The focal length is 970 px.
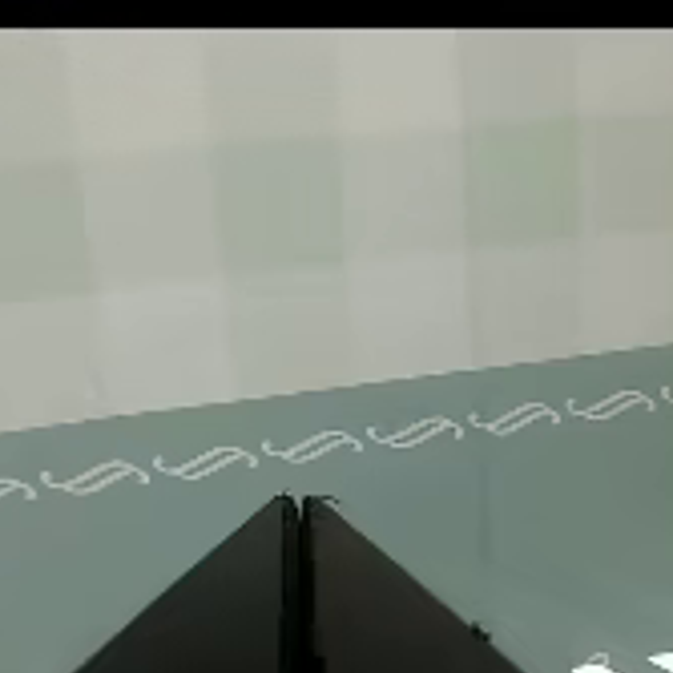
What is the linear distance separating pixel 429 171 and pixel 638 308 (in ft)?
0.289

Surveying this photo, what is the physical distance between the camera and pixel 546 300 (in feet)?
1.057

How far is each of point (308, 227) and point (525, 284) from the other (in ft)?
0.247

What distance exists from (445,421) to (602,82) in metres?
0.119

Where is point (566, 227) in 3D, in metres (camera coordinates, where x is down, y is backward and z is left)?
(-0.035, -0.319, -0.075)

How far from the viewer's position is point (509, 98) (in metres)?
0.306

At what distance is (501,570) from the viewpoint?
13.23 inches

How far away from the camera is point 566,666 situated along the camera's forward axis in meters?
0.348

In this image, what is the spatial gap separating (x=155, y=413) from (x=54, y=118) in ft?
0.302

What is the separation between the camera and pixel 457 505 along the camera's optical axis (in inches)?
12.94

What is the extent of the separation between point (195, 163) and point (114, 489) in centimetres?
10.4

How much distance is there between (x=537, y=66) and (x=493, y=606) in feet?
0.596

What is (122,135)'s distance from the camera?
0.282m

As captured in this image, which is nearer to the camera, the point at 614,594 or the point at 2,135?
the point at 2,135

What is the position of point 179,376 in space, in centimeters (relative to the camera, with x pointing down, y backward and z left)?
(1.3, -30.0, 4.9)

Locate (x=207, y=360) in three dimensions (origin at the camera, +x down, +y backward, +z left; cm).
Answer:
(0.8, -30.1, 4.0)

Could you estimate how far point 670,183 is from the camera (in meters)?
0.324

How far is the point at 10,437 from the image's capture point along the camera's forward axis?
291 mm

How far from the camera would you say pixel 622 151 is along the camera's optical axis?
0.318 metres
